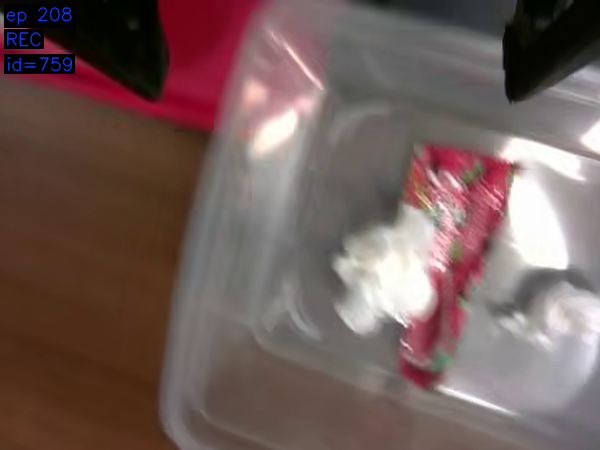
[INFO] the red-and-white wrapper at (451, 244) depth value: 8.6 in.
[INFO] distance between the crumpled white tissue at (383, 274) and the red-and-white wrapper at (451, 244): 1.6 in.
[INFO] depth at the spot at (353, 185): 9.4 in.
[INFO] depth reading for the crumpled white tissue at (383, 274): 8.5 in.
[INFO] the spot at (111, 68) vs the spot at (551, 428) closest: The spot at (111, 68).
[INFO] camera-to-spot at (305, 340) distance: 10.4 in.
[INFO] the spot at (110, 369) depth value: 11.9 in.
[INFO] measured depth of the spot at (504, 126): 8.6 in.
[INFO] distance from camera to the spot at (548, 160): 8.5 in.
